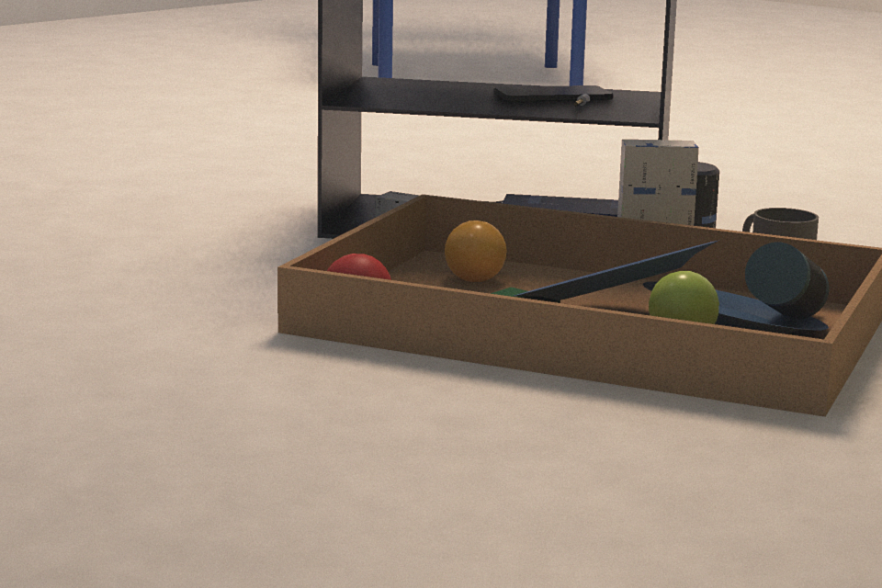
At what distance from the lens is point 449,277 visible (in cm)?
211.2

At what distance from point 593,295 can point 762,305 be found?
0.655 ft

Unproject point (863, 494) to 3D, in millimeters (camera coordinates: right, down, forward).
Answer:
(365, 174, 1486)

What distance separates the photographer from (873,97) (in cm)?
348.8

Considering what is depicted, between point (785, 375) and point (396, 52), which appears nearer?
point (785, 375)

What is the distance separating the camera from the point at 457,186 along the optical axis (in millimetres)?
2615

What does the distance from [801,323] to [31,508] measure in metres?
0.91

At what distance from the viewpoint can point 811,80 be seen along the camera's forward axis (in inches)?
145.21

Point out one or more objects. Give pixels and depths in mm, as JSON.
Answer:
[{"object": "plate", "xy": [617, 275], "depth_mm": 1809}, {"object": "phone", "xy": [551, 93], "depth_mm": 2329}]

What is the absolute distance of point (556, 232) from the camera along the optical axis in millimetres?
2155

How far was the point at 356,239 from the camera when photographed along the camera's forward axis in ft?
6.65

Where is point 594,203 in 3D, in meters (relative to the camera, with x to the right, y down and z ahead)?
(0.208, -0.122, 2.324)

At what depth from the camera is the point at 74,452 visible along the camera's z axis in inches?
60.51

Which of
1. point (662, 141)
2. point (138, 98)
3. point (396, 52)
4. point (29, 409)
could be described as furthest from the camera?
point (396, 52)

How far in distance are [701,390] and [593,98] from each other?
715 millimetres

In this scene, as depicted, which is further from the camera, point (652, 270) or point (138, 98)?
point (138, 98)

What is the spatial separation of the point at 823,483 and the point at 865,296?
0.38m

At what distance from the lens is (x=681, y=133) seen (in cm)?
306.7
